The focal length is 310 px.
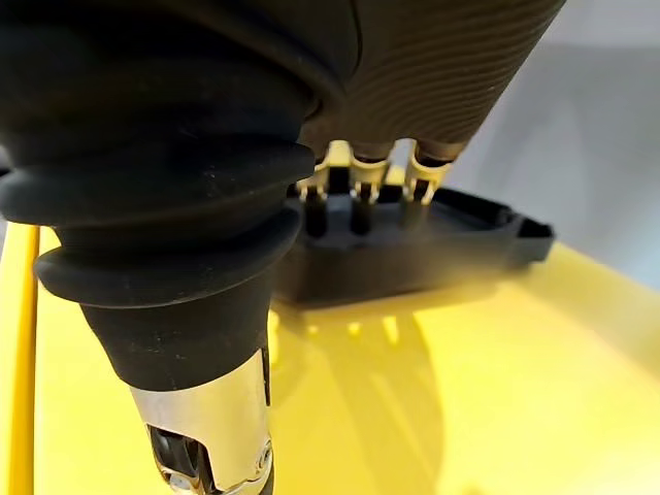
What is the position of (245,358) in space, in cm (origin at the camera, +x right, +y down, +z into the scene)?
(-1.8, 2.3, 7.3)

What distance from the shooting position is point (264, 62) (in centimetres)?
5.2

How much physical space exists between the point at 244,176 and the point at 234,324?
31 mm

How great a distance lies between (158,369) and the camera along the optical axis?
0.06m

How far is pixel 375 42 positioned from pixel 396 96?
0.02 m

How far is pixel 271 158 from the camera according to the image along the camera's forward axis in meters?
0.06

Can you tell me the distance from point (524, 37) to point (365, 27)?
0.03 m

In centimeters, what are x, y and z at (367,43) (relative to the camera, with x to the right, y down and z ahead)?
(1.0, -4.6, 6.6)

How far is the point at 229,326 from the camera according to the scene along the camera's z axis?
0.06 metres

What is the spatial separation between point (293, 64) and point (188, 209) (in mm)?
31

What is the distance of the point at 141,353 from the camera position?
0.206 feet

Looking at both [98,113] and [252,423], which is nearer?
[98,113]

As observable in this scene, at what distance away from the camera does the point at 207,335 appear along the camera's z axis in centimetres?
6.3

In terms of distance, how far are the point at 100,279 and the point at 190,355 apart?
23 millimetres

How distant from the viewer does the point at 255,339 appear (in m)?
0.07

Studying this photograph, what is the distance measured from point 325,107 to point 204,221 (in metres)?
0.04

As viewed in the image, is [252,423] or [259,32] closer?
[259,32]

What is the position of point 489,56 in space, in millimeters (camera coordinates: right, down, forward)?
(36, -43, 66)

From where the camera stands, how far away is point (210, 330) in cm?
6.3

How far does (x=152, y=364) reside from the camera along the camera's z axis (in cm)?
6.4

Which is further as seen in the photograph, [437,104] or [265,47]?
[437,104]
